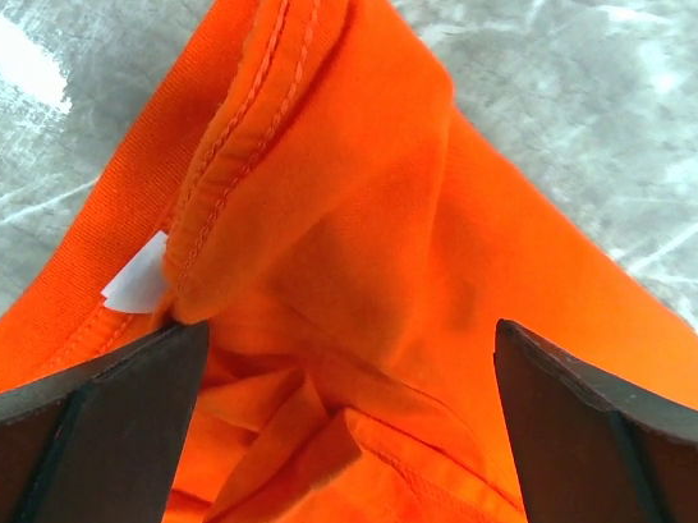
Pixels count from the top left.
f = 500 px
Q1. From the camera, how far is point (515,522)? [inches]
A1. Point (515,522) sits about 8.6 in away.

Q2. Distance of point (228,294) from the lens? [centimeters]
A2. Around 12.8 cm.

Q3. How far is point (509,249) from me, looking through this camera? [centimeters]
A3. Around 16.4 cm.

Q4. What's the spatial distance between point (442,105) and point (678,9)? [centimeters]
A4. It's about 9.6 cm.

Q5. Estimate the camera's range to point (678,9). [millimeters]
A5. I'd estimate 152 mm.

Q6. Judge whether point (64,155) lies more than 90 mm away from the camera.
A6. Yes

